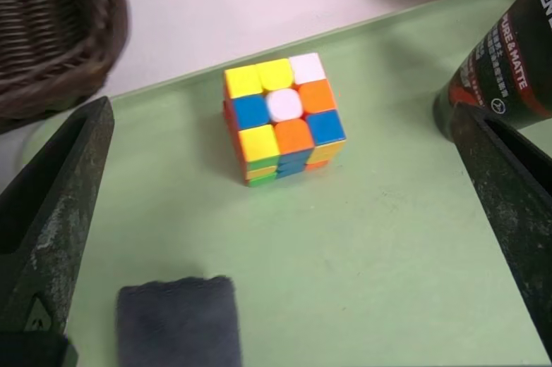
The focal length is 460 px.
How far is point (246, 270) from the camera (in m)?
0.273
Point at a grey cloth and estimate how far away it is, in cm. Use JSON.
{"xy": [178, 320], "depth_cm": 21.9}
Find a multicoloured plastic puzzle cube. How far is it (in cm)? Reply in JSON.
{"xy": [281, 115], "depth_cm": 24.8}
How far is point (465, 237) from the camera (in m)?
0.283
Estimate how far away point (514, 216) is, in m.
0.093
